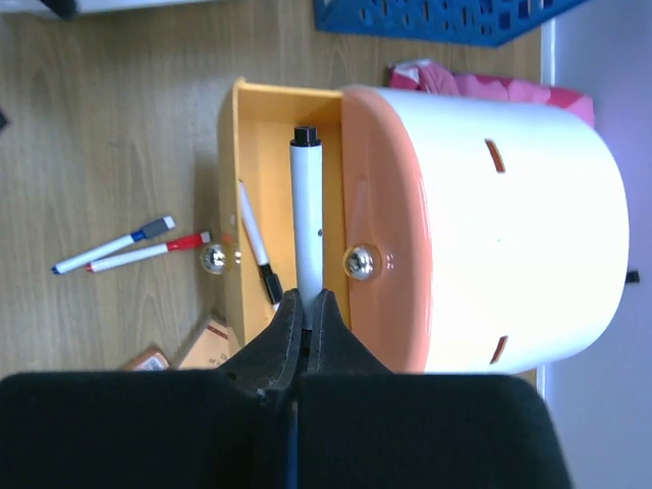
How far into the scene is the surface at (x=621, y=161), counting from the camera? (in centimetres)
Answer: roughly 49.9cm
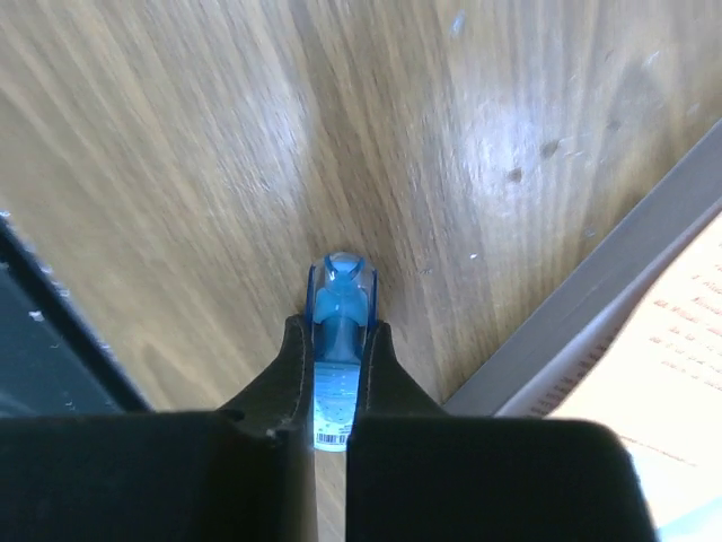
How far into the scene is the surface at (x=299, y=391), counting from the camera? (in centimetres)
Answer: roughly 8.8cm
